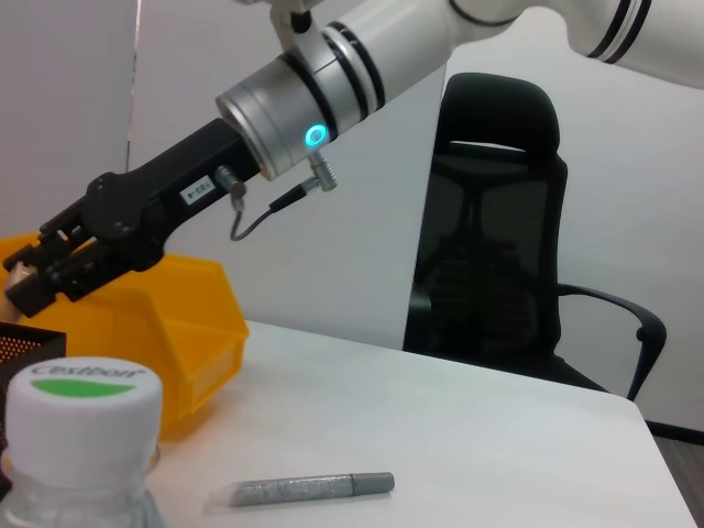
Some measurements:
- Tell me the distance between the camera and the point at column 54, row 243. Report lengths in cm. Digits only.
= 43
- Say how far the point at column 563, row 417 is from the point at column 685, row 485. Report lengths in cm. Digits only.
= 194
- How far would I have to move to get from the point at column 54, row 243 to the black office chair at column 495, row 220 in a straight line, in cm? Digits only.
= 154
- Report the depth value at the black office chair at column 495, row 220. Report lengths in cm. Digits only.
= 185
- Which is nearer in depth, the point at column 106, row 106 or the point at column 563, row 417?
= point at column 563, row 417
- depth of the point at column 472, row 216 relative to the point at column 297, row 70, how much more
Report lengths in cm. Digits only.
= 142
